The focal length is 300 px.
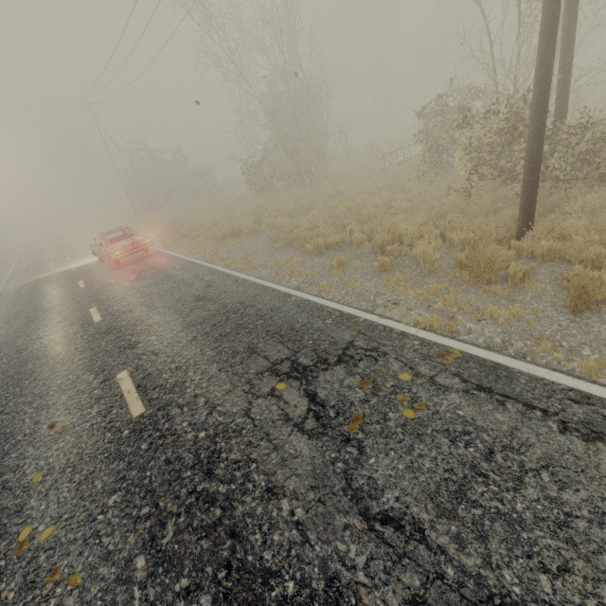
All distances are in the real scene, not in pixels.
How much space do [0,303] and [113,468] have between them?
592 inches

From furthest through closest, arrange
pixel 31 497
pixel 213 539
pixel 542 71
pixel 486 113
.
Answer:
pixel 486 113 → pixel 542 71 → pixel 31 497 → pixel 213 539

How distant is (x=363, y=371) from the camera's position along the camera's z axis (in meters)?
4.00

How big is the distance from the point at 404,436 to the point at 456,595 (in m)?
1.20

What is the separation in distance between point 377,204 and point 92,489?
37.4ft

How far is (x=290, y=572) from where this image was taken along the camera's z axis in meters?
2.28

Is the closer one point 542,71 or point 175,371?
point 175,371

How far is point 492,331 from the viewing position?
4.31m

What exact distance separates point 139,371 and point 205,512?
3.24m

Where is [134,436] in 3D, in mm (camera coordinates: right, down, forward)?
(-2182, 1739, 3934)

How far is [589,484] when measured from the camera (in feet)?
7.63

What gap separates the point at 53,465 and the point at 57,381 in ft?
8.19

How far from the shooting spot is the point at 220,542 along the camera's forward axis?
102 inches

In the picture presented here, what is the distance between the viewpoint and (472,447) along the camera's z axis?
278 cm

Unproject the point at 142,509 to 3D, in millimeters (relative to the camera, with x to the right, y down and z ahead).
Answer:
(-1600, 2063, 3021)

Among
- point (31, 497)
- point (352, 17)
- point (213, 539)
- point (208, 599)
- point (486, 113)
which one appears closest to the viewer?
point (208, 599)

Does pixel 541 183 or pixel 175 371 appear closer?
pixel 175 371

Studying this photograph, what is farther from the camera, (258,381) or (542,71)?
(542,71)

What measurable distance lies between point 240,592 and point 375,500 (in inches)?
48.1

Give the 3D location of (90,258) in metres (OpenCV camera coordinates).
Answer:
(-12.34, -2.61, 17.59)

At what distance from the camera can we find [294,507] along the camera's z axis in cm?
268
